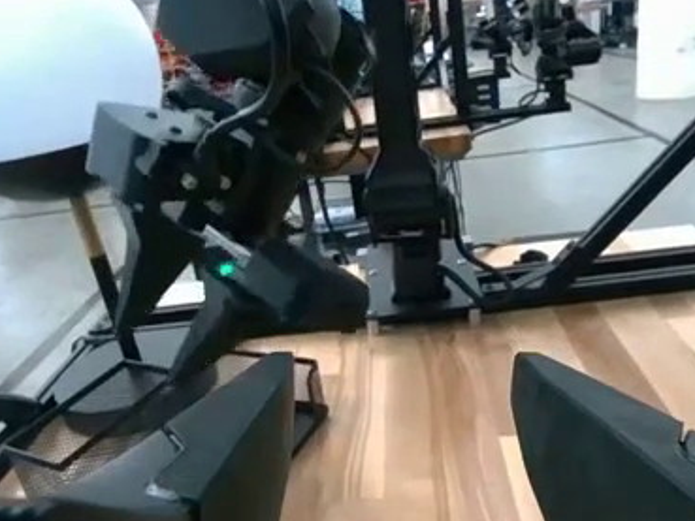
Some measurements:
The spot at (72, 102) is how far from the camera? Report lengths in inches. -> That's 18.0 inches.
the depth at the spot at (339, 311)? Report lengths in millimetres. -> The spot at (339, 311) sits about 339 millimetres away.
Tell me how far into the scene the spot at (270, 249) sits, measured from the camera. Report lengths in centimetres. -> I'd say 34.6 centimetres.
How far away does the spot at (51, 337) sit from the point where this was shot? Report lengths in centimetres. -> 291.0 centimetres or so.
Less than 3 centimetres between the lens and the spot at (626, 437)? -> No.
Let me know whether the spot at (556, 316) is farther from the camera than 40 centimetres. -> Yes.
